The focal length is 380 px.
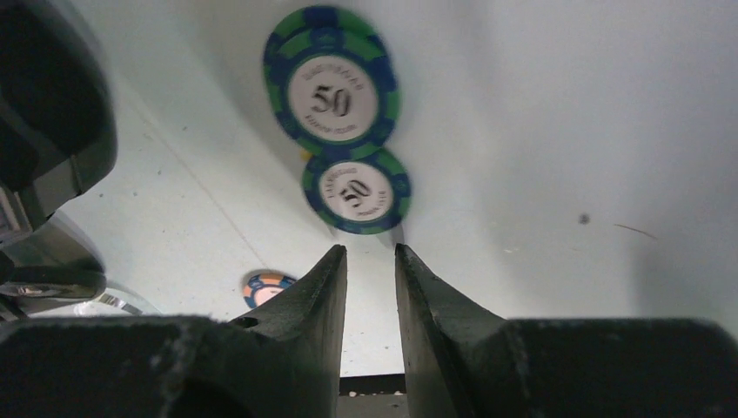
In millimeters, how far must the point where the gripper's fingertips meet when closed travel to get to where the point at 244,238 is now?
58

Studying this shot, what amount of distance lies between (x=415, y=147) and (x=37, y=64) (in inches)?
4.34

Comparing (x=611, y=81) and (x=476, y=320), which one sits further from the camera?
(x=611, y=81)

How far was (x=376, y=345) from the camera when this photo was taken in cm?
20.1

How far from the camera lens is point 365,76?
0.340 feet

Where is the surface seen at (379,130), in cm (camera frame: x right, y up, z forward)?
(0.2, 2.4, 11.4)

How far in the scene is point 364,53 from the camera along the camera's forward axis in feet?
0.327

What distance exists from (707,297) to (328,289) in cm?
14.2

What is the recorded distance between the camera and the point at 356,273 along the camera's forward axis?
0.547ft

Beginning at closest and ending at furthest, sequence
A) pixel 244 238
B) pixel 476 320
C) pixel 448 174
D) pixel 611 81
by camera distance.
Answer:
pixel 476 320 → pixel 611 81 → pixel 448 174 → pixel 244 238

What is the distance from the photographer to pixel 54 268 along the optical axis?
17.9cm

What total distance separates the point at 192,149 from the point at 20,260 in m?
0.166

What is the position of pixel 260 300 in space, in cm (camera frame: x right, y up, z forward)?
(-5.6, -4.5, 18.9)

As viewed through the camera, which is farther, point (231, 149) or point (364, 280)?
point (364, 280)

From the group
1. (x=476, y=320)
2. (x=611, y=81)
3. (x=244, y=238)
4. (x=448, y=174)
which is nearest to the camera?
(x=476, y=320)

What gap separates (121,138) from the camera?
5.56 inches

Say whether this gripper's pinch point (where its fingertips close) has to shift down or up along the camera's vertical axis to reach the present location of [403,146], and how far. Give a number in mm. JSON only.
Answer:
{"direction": "up", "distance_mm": 38}

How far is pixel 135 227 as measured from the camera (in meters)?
0.175

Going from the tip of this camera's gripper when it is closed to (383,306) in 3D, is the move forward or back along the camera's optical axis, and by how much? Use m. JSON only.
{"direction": "forward", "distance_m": 0.029}

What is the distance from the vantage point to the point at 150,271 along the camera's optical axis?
19.6 centimetres

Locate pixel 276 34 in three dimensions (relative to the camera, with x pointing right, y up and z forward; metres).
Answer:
(-0.027, 0.049, 0.103)

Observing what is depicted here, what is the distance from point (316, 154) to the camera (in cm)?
12.3

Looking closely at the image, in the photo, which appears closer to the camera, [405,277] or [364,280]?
[405,277]

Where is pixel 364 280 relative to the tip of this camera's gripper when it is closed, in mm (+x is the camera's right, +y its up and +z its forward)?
(-3, -14, 19)

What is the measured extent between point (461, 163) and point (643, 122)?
5.1 centimetres

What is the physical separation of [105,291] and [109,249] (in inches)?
1.65
